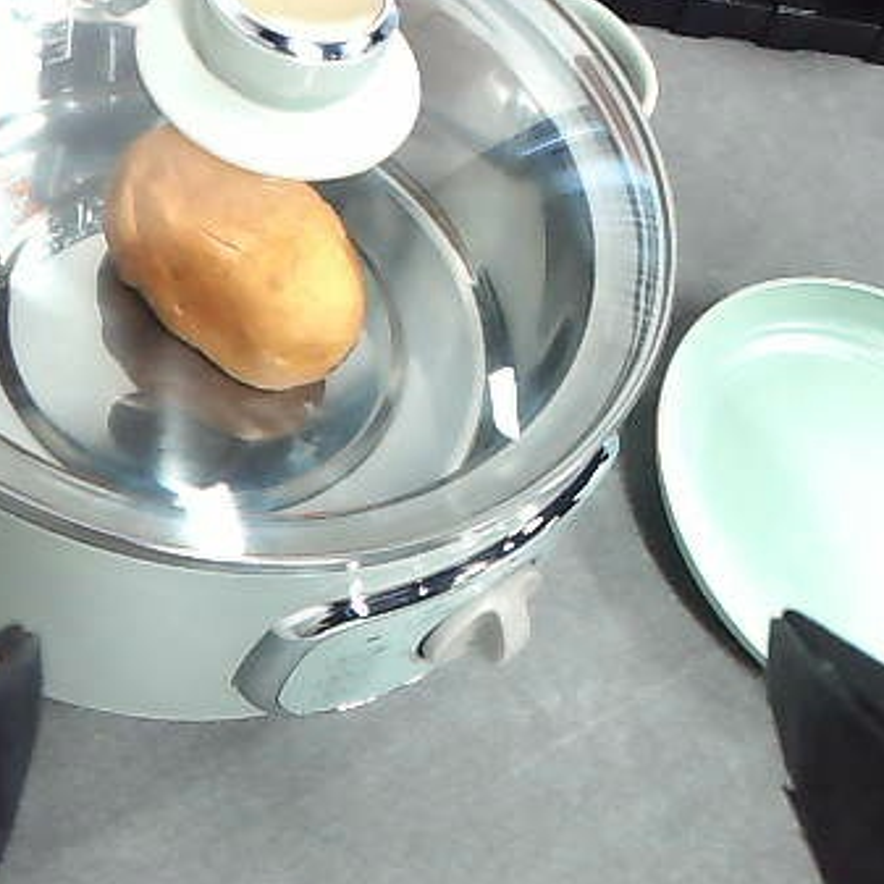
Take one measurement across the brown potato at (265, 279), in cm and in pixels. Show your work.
Real size ≈ 8.4 cm
Opposite edges: (107, 214), (364, 321)
Size in the image = √((364 - 107)² + (321 - 214)²) = 278 px
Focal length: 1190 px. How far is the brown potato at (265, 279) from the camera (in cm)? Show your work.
Distance = focal length · real size / size in the image = 1190 · 8.4 / 278 = 36.0 cm
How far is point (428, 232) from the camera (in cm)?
44.1
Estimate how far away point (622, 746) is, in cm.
41.1
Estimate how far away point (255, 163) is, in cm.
28.0
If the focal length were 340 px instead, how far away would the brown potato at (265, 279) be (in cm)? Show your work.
Distance = focal length · real size / size in the image = 340 · 8.4 / 278 = 10.3 cm
